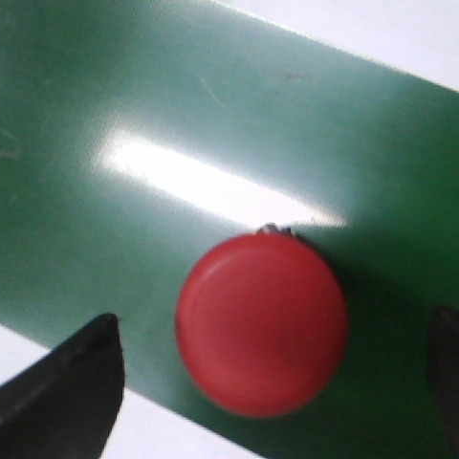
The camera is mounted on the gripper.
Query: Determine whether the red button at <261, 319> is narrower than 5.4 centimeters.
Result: yes
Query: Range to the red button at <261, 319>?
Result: It's 11.5 centimeters away.
